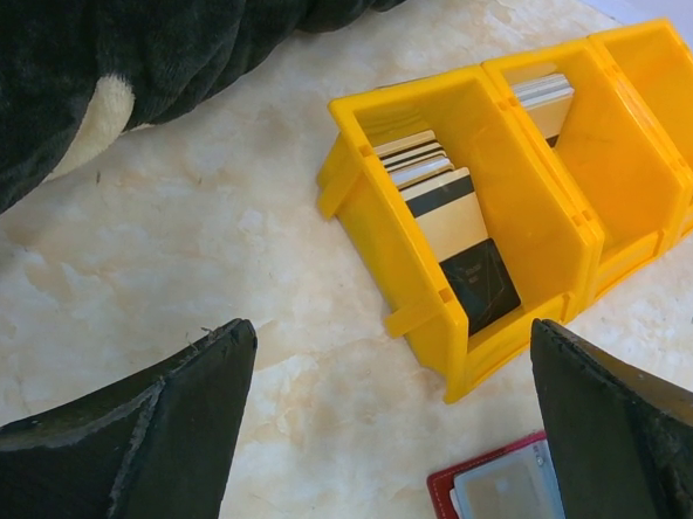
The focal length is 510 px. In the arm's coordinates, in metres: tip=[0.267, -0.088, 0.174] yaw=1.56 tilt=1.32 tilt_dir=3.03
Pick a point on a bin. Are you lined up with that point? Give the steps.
Bin: at (525, 179)
Going straight down, the gripper lands at: (286, 412)
Offset right in the picture ≈ 0.127 m
Offset up in the picture ≈ 0.143 m
Picture right, in the arm's axes = (cos(yaw), sin(yaw)) = (cos(1.56), sin(1.56)) = (0.011, 1.000)
Picture up, in the arm's axes = (-sin(yaw), cos(yaw)) = (-1.000, 0.011)
Move = offset right * picture right + offset up * picture up = 0.127 * (0.011, 1.000) + 0.143 * (-1.000, 0.011) = (-0.142, 0.129) m
Target = tip + move = (0.267, -0.088) + (-0.142, 0.129) = (0.125, 0.041) m
Distance to move = sqrt((-0.142)^2 + 0.129^2) = 0.192 m
Lined up (within 0.02 m)? 0.192 >= 0.02, so no
